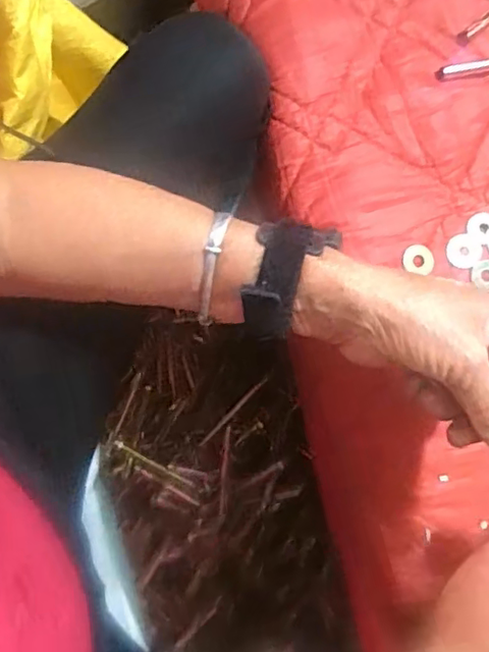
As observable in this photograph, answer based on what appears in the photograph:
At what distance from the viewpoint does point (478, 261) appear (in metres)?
0.422

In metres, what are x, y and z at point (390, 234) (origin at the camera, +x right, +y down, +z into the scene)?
(0.100, -0.064, 0.413)

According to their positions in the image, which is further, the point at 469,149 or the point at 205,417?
the point at 205,417

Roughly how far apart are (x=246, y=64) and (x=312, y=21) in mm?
83

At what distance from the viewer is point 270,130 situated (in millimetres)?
413

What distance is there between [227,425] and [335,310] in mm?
420

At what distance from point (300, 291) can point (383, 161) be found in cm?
15.5

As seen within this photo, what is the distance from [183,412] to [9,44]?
1.468 feet

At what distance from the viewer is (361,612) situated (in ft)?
1.377

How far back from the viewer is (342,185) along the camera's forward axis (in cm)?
40.9

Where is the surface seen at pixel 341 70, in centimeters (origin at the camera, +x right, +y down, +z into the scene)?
(7.0, -18.4, 41.5)

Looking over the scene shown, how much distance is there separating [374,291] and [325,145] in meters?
0.152

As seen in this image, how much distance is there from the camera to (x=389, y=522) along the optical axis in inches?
16.32

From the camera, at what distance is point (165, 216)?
1.064 feet

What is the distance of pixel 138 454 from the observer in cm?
70.1

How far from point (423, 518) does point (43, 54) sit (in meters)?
0.445

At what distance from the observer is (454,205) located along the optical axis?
0.423 meters

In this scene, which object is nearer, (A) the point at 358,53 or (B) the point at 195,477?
(A) the point at 358,53

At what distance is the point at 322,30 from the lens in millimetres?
414

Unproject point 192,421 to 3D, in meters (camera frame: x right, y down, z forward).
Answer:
(-0.062, 0.106, 0.716)
